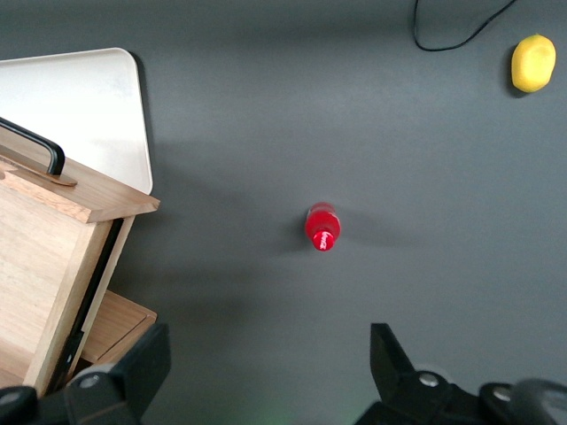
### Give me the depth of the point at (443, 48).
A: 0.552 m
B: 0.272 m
A: 0.552 m

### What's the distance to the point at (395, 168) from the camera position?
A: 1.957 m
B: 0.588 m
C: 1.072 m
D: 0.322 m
B: 0.588 m

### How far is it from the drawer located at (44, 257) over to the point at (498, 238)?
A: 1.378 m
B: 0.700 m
B: 0.700 m

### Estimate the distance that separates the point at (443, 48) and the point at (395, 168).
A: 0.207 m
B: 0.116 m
A: 0.207 m

